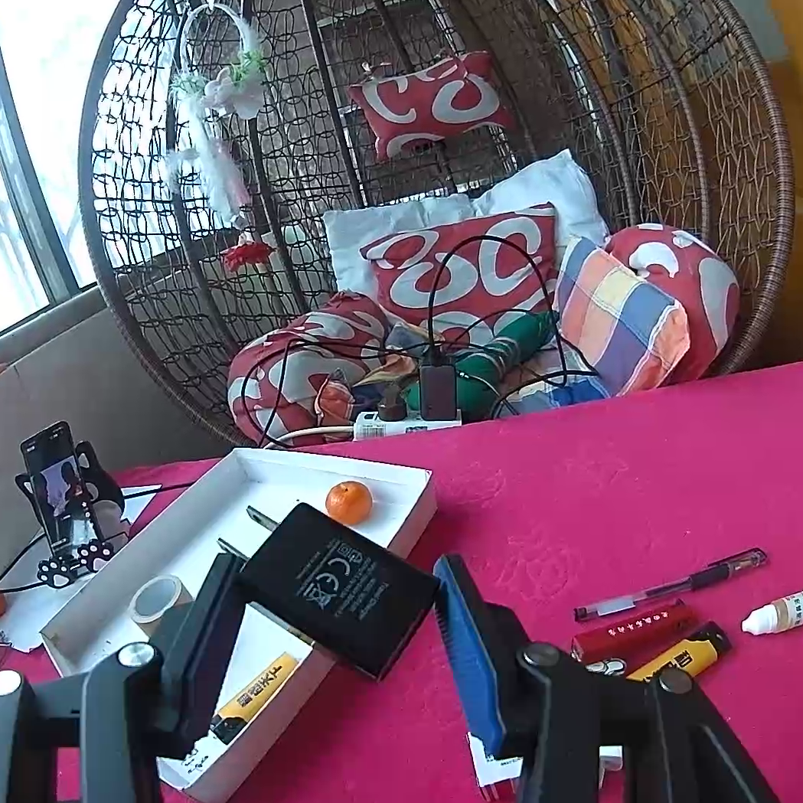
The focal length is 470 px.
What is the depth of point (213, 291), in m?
0.790
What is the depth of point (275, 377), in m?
0.604
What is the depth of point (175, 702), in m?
0.070
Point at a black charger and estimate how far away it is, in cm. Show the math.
Position in the image: (336, 598)
Endpoints: (264, 541), (412, 635)
Size in pixels = sqrt((412 - 264)^2 + (635 - 541)^2) = 175 px
True size ≈ 4.3 cm
Depth = focal length * true size / size in pixels = 470 * 4.3 / 175 = 11.5 cm
